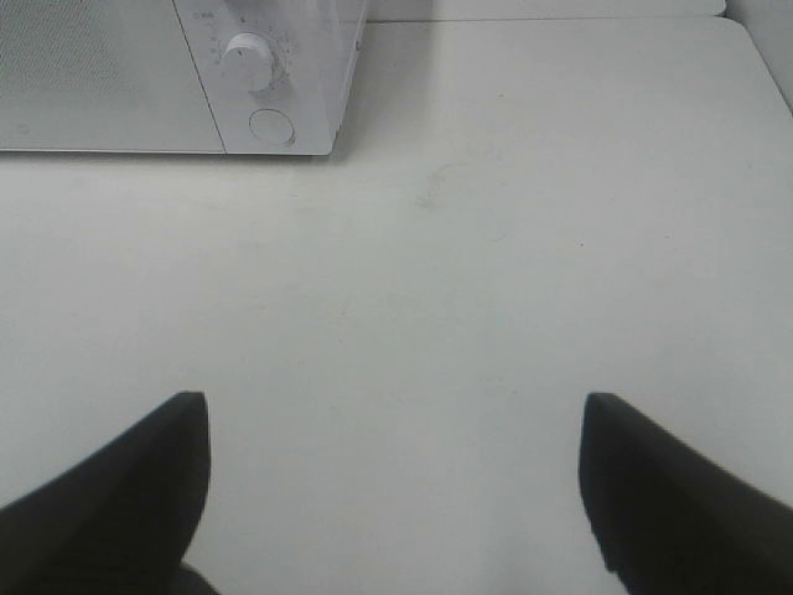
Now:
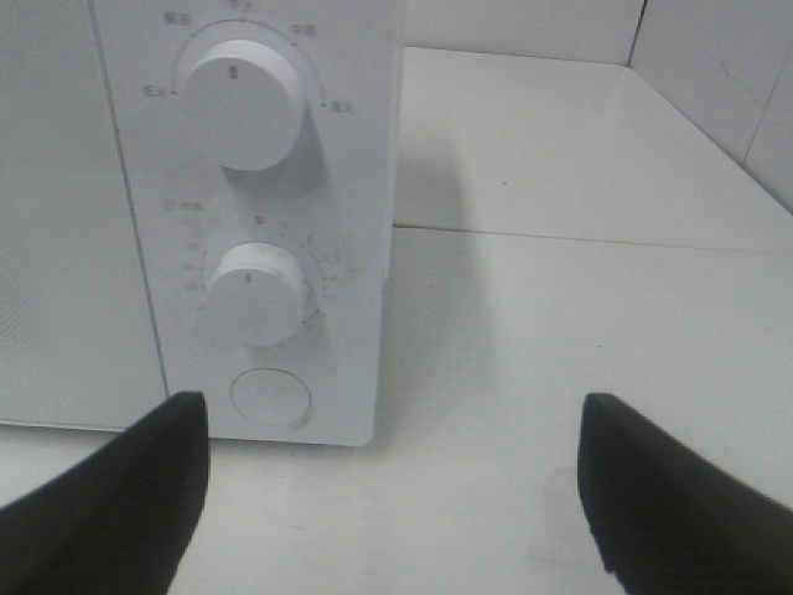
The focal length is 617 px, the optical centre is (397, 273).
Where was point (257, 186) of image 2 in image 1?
[237, 1]
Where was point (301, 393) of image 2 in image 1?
[287, 123]
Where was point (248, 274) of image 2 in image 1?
[239, 50]
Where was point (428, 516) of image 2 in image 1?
[364, 189]
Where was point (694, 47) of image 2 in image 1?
out of view
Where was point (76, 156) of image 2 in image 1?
out of view
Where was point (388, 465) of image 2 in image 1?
[346, 167]
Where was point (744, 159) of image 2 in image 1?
out of view
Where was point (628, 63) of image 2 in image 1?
out of view
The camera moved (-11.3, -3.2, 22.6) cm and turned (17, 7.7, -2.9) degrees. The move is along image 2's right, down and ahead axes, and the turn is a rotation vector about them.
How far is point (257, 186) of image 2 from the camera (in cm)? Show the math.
Match in image 1: (237, 1)
Lens distortion: small
With the camera's turn undone = (237, 1) rotated by (-17, -7.7, 2.9) degrees = (171, 184)
Disparity in x = 171 − 257 = -86 px
Pixels from centre = 171 − 397 = -226 px
Depth = (focal length × move right − pixels from centre × move ahead) ÷ disparity = (617 × (-11.3) − (-226) × 22.6) ÷ (-86) = (-6972.1 − (-5107.6)) ÷ (-86) = -1864.5 ÷ (-86) = 21.7 cm
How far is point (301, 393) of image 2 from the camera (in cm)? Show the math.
Match in image 1: (287, 123)
Lens distortion: small
With the camera's turn undone = (287, 123) rotated by (-17, -7.7, 2.9) degrees = (206, 300)
Disparity in x = 206 − 301 = -95 px
Pixels from centre = 206 − 397 = -191 px
Depth = (focal length × move right − pixels from centre × move ahead) ÷ disparity = (617 × (-11.3) − (-191) × 22.6) ÷ (-95) = (-6972.1 − (-4316.6)) ÷ (-95) = -2655.5 ÷ (-95) = 28.0 cm
